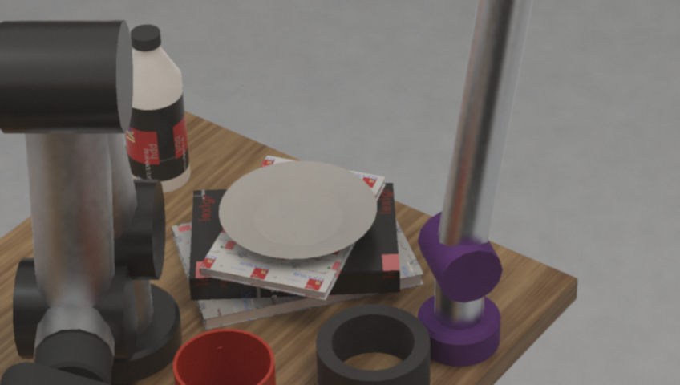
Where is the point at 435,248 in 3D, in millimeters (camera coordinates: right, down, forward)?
(87, 50, 1813)

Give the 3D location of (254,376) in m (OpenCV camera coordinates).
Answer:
(-0.075, 0.162, 1.768)

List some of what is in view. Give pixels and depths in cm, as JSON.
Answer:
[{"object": "plate", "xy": [297, 209], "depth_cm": 197.2}]

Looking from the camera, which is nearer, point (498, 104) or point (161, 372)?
point (498, 104)

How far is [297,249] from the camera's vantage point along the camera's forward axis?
1.912 metres

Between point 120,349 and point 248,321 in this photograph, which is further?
point 248,321

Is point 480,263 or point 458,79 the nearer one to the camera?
point 480,263

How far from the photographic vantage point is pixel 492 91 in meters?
1.700

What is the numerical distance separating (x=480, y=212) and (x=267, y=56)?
172.1 centimetres

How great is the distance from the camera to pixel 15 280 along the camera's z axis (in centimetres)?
177.8

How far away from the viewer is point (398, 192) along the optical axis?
3147mm

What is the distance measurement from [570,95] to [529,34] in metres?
0.192

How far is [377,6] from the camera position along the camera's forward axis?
357.7cm

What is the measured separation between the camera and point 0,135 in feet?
10.824

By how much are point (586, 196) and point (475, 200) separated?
138.4 centimetres

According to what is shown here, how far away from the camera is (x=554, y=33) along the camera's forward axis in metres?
3.492

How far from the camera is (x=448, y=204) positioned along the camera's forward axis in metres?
1.783

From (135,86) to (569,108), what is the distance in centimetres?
142.5
